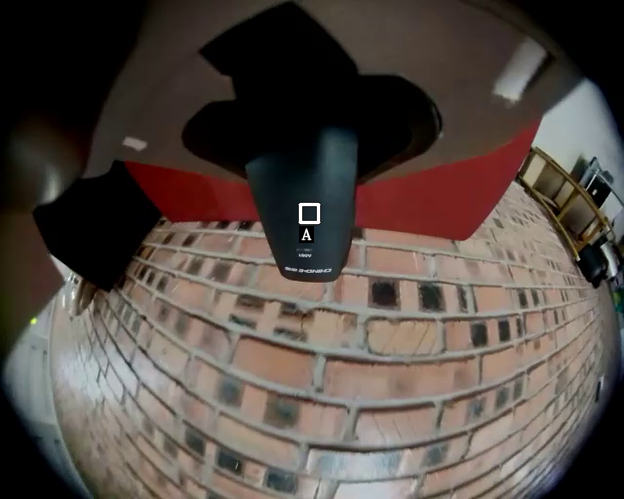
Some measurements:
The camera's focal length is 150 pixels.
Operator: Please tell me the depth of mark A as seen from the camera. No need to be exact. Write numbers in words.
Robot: Ten centimetres.
